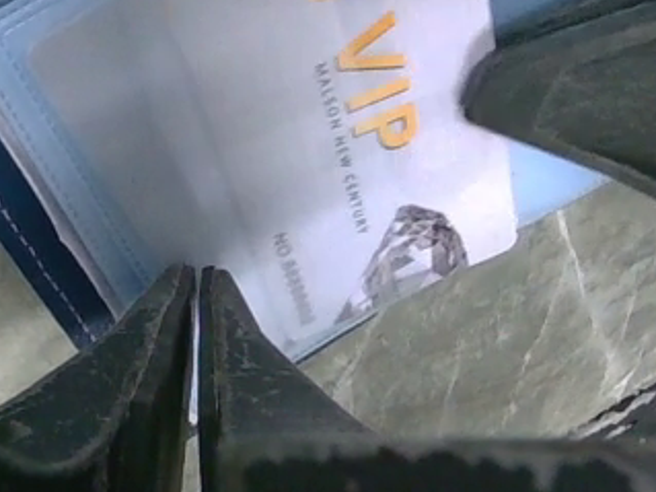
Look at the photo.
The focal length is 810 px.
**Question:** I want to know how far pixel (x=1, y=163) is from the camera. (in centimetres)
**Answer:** 12.4 centimetres

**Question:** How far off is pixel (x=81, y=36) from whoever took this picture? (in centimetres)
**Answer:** 11.8 centimetres

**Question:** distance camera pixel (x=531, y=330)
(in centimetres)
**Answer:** 22.4 centimetres

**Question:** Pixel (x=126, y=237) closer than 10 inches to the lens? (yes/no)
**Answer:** Yes

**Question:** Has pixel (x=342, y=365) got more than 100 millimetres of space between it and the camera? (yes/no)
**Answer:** Yes

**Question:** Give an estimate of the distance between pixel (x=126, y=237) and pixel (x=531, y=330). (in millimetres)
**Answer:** 125 millimetres

